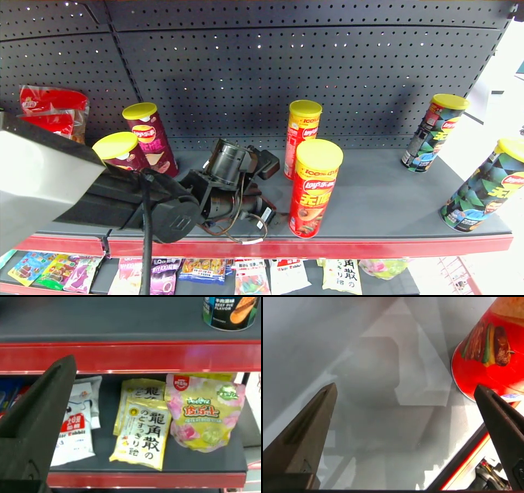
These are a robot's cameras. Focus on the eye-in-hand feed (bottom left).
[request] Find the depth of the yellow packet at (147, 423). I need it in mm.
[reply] 710 millimeters
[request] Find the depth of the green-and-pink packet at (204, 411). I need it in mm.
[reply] 607 millimeters
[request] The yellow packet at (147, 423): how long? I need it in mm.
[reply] 184 millimeters
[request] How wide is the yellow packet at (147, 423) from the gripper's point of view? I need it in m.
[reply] 0.122 meters
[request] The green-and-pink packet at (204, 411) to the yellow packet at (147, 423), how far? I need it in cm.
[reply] 17.9 centimeters
